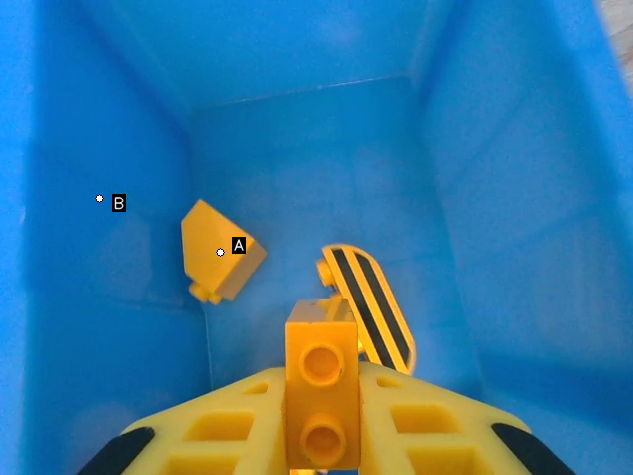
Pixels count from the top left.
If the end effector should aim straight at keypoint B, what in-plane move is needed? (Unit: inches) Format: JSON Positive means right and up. {"right_in": -3, "up_in": 1}
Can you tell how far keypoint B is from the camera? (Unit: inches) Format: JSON {"result_in": 5}
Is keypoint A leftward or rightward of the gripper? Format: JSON {"result": "left"}
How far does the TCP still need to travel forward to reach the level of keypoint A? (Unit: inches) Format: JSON {"result_in": 3}
